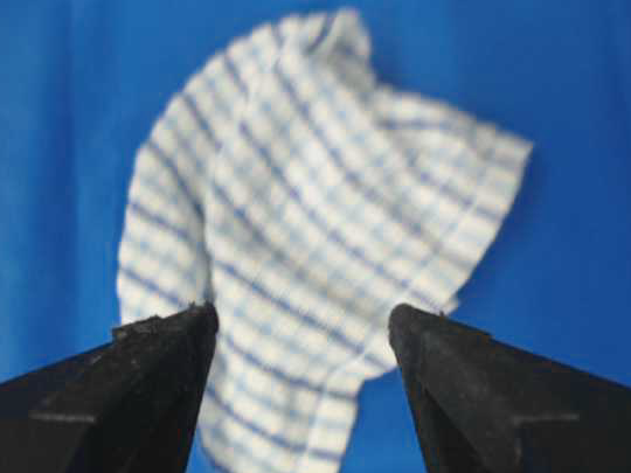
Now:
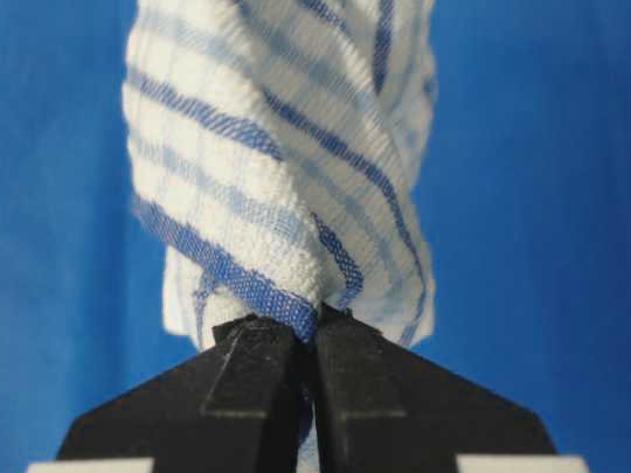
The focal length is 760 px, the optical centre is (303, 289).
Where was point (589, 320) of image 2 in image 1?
[595, 240]
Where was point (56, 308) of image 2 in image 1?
[5, 234]
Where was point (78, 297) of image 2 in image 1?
[30, 221]
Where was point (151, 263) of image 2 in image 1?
[110, 182]
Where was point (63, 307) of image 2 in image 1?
[13, 232]
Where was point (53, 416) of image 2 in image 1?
[4, 352]
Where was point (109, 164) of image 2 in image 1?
[60, 72]
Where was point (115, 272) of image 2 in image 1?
[70, 193]
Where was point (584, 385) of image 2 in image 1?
[589, 311]
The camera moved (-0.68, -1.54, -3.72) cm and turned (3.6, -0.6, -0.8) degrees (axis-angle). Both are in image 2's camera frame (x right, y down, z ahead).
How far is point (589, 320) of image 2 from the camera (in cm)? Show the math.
Same point in image 1: (595, 240)
Lens distortion: small
Corrected for the turn = (595, 240) rotated by (-3.6, 0.6, 0.8) degrees = (604, 292)
Disparity in y = 292 - 320 = -28 px
Pixels from centre = 292 - 289 = 3 px
Depth = (focal length × move down - pixels from centre × move ahead) / disparity = (760 × (-1.54) - 3 × (-3.72)) / (-28) = (-1170.4 - (-11.16)) / (-28) = -1159.24 / (-28) = 41.4 cm
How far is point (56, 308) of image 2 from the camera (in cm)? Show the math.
Same point in image 1: (5, 234)
Lens distortion: small
Corrected for the turn = (5, 234) rotated by (-3.6, 0.6, 0.8) degrees = (15, 278)
Disparity in x = 15 - 56 = -41 px
Pixels from centre = 15 - 303 = -288 px
Depth = (focal length × move right - pixels from centre × move ahead) / disparity = (760 × (-0.68) - (-288) × (-3.72)) / (-41) = (-516.8 - 1071.36) / (-41) = -1588.16 / (-41) = 38.7 cm
